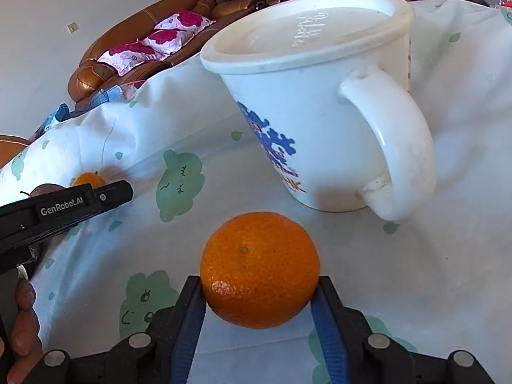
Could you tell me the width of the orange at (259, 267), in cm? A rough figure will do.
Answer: My estimate is 4 centimetres.
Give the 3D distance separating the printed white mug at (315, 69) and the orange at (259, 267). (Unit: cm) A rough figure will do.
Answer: It comes to 7 centimetres.
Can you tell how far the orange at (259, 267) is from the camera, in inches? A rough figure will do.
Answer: Approximately 4 inches.
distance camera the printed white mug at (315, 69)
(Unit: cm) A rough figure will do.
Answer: Around 9 centimetres.
